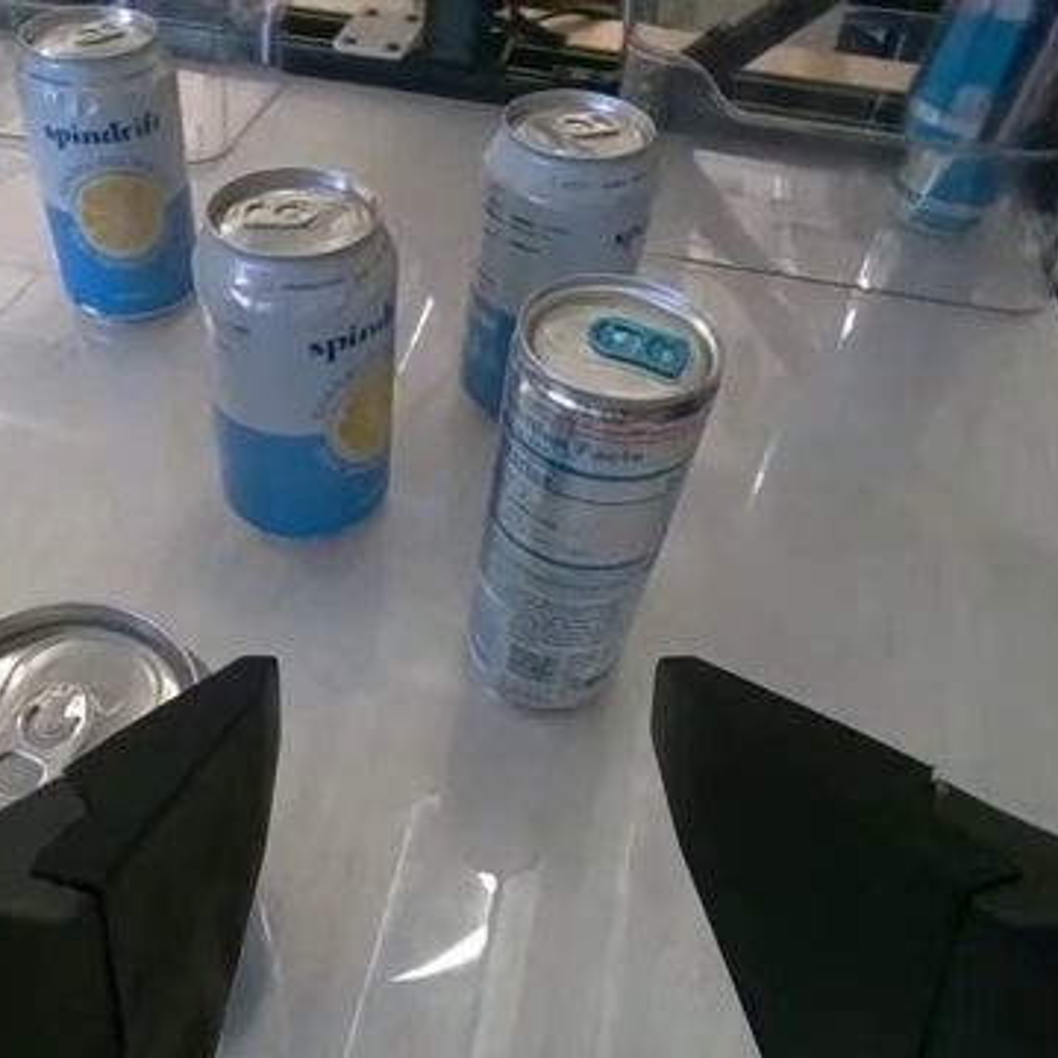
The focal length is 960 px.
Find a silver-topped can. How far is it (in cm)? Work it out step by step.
Location: (568, 186)
Edge pixels: (480, 245), (638, 263)
Apparent size = sqrt((638 - 480)**2 + (263 - 245)**2) = 159 px
Physical size ~ 6.0 cm
Distance = focal length * physical size / apparent size = 960 * 6.0 / 159 = 36.2 cm
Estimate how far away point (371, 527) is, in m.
0.375
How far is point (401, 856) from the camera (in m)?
0.287
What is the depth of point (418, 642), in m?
0.340
